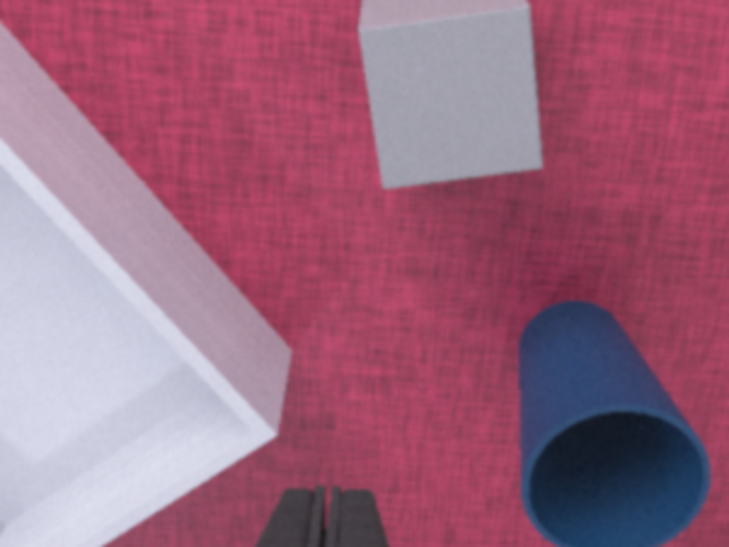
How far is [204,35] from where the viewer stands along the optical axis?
1.451 ft

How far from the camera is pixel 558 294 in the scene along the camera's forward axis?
49.1 centimetres

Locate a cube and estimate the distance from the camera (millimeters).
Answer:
(451,83), 384 millimeters

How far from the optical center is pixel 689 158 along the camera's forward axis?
1.510 feet

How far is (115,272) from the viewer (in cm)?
41.0

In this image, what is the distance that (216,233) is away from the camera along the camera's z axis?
18.97 inches

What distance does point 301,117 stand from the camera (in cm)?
45.7

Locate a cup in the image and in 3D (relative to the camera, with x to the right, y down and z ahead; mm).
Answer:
(611,458), at (113, 85, 464)
